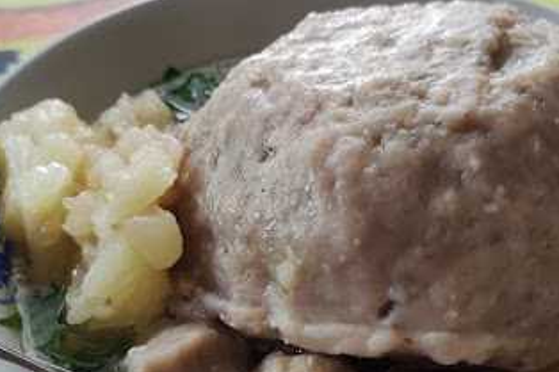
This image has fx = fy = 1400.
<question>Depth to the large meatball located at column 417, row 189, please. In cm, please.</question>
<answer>27.7</answer>
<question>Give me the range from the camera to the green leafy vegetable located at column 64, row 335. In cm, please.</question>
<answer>30.6</answer>
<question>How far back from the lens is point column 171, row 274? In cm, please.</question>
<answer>31.4</answer>
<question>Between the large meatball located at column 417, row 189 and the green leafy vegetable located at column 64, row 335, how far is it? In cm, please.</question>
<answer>8.6</answer>
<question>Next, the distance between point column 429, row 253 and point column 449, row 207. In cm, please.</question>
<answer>1.0</answer>
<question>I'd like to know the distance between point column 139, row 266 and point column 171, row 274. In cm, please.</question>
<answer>1.5</answer>
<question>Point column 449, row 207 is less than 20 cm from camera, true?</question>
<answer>no</answer>
